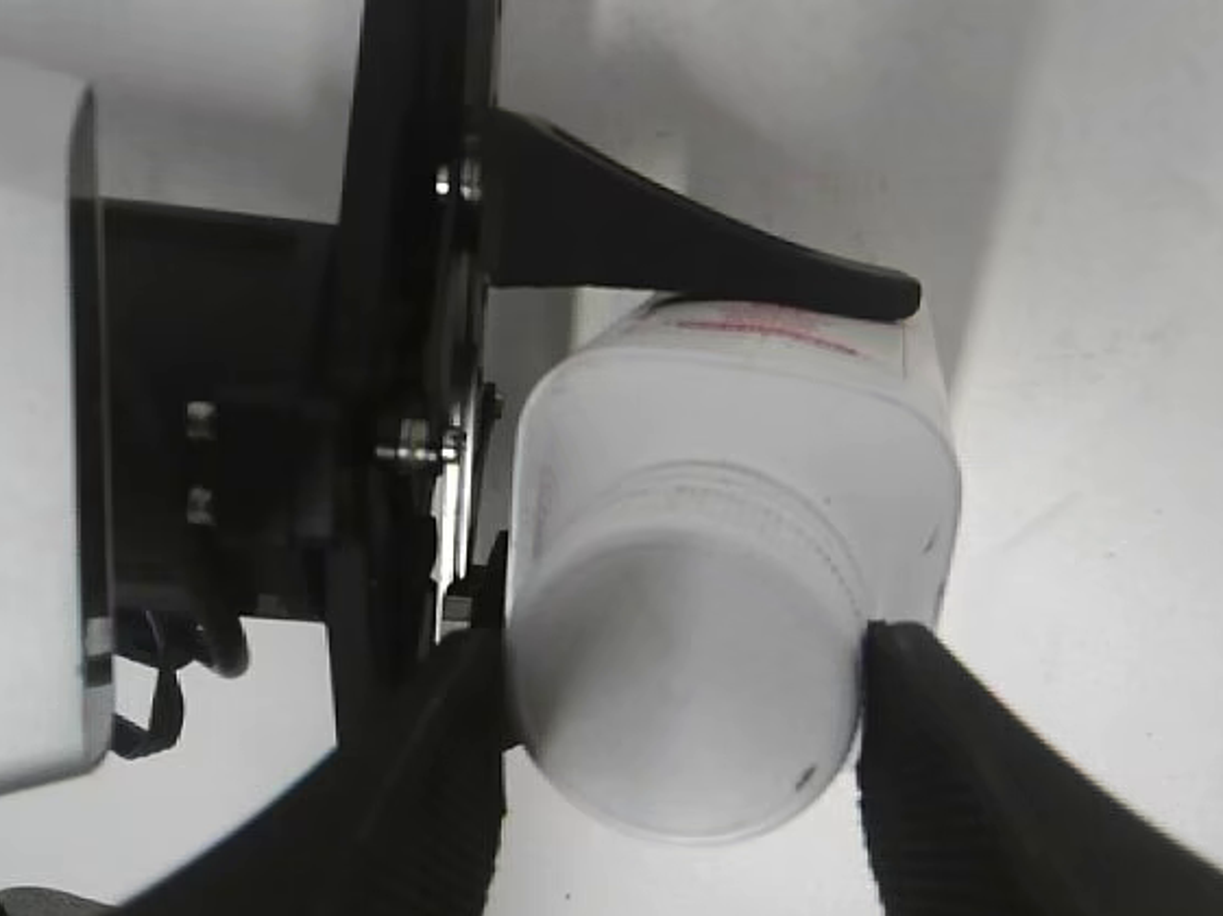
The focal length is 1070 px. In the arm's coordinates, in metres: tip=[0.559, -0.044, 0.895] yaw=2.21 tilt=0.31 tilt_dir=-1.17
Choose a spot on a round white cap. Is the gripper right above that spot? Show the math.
Round white cap: at (681, 677)
Going straight down, the gripper lands at: (685, 708)
Gap right in the picture ≈ 0.000 m
Gap up in the picture ≈ 0.006 m
Picture right, in the arm's axes = (cos(yaw), sin(yaw)) = (cos(2.21), sin(2.21)) = (-0.597, 0.803)
Picture up, in the arm's axes = (-sin(yaw), cos(yaw)) = (-0.803, -0.597)
Move = gap right × picture right + gap up × picture up = 0.000 × (-0.597, 0.803) + 0.006 × (-0.803, -0.597) = (-0.005, -0.004) m
Goal = tip + move = (0.559, -0.044) + (-0.005, -0.004) = (0.554, -0.048) m
Length of the move = √((-0.005)² + (-0.004)²) = 0.006 m
Lined up (within 0.02 m)? 0.006 < 0.02, so yes
